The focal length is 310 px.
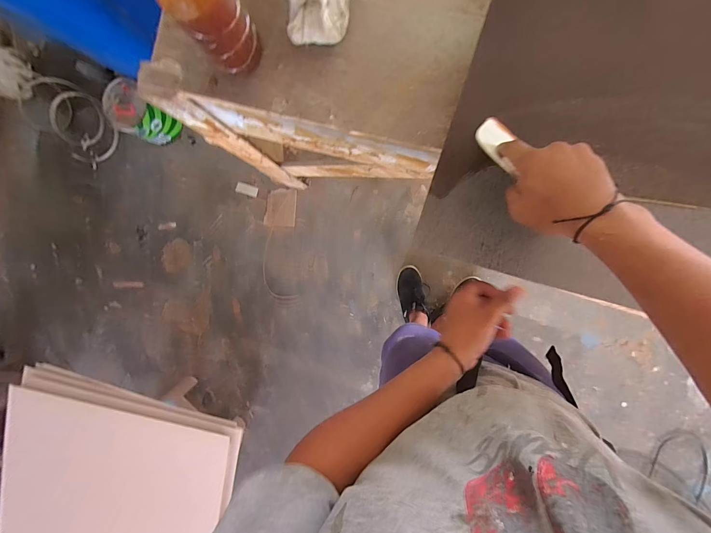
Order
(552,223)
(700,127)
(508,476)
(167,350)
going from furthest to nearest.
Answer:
(167,350) > (700,127) > (552,223) > (508,476)

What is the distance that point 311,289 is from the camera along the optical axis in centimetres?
134.5

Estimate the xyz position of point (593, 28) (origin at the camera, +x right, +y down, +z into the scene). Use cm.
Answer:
(35.0, -35.1, 46.0)

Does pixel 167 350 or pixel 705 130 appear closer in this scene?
pixel 705 130

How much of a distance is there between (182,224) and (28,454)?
94.5 centimetres

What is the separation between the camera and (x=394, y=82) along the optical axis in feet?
1.554

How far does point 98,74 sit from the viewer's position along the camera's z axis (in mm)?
1288

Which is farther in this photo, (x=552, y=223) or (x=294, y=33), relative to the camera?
(x=294, y=33)

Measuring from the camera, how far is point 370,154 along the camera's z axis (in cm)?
58.2

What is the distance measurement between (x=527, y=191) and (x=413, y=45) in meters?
0.317

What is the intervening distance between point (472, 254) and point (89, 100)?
1852 mm

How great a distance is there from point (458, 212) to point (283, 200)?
3.440ft

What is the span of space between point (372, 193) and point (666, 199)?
3.270 ft

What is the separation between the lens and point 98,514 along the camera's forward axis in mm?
1187

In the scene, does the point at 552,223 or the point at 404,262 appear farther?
the point at 404,262

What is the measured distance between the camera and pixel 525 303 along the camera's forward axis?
1.276 m

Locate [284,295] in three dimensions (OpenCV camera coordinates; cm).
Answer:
(-31.2, 12.6, 136.6)

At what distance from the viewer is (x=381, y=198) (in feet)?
4.268

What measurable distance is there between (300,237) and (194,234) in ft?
1.642

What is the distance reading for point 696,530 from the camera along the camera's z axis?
18.2cm

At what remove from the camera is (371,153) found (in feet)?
1.907

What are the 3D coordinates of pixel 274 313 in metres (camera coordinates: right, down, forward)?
(-0.357, 0.208, 1.377)

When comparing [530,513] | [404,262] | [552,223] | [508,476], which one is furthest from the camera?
[404,262]
